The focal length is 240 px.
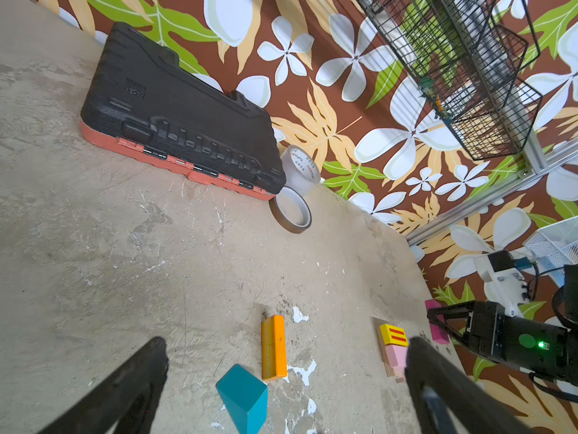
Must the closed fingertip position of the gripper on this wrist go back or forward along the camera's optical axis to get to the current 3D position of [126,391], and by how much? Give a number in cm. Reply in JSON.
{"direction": "back", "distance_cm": 2.3}

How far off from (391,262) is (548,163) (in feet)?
1.609

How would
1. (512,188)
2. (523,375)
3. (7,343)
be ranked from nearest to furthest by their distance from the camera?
(7,343) → (523,375) → (512,188)

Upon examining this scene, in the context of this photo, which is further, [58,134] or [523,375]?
[523,375]

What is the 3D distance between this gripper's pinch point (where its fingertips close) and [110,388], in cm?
5.5

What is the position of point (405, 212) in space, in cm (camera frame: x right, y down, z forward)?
(37.9, -1.3, 79.7)

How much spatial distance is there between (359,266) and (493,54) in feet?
1.425

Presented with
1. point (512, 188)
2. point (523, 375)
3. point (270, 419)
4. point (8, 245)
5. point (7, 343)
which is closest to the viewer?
point (7, 343)

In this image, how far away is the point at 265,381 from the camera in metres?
0.264

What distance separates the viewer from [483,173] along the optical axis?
69.9 centimetres

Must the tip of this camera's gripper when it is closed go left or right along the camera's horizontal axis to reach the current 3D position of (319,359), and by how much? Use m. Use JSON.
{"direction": "right", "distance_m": 0.043}

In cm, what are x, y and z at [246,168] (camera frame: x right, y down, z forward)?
(-6.1, -6.5, 34.7)

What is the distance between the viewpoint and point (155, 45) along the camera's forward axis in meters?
0.349

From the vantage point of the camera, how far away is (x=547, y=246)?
1.734ft

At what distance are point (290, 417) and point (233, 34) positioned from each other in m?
0.516

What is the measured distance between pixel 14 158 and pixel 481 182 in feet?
3.174

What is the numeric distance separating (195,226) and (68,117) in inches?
7.00

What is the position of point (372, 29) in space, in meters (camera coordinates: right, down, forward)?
(0.144, -0.301, 0.416)

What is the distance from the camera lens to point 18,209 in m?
0.202

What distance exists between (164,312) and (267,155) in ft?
0.847

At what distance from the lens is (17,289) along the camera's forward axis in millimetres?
179

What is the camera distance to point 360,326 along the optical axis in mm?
425

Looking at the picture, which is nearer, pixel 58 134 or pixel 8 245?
pixel 8 245

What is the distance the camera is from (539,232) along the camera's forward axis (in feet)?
1.741

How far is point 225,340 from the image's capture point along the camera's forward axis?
0.855 ft

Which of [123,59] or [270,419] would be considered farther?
[123,59]

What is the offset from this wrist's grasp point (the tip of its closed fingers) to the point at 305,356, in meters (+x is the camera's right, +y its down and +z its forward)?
(0.023, 0.119, 0.223)
